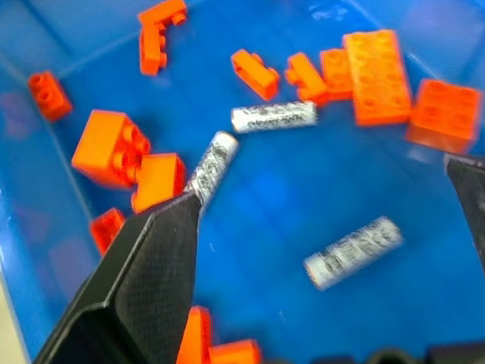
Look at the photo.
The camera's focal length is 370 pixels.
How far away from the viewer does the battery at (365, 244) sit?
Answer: 0.185 m
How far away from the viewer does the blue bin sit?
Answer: 0.201 m
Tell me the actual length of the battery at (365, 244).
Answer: 0.051 m
